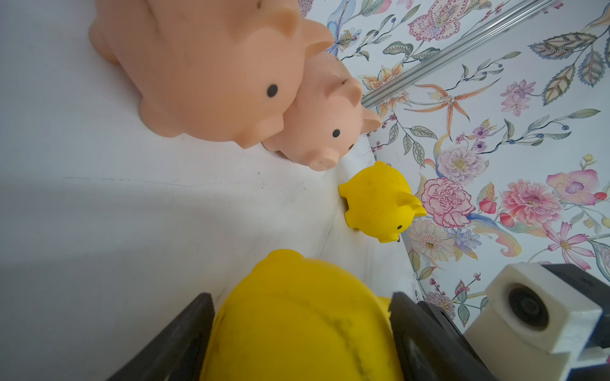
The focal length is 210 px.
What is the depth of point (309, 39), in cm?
12.8
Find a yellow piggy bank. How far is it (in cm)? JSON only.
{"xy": [384, 207], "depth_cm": 30.7}
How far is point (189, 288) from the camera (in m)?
0.123
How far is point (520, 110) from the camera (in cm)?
60.5
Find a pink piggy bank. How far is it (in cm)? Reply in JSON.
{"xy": [327, 118], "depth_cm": 18.7}
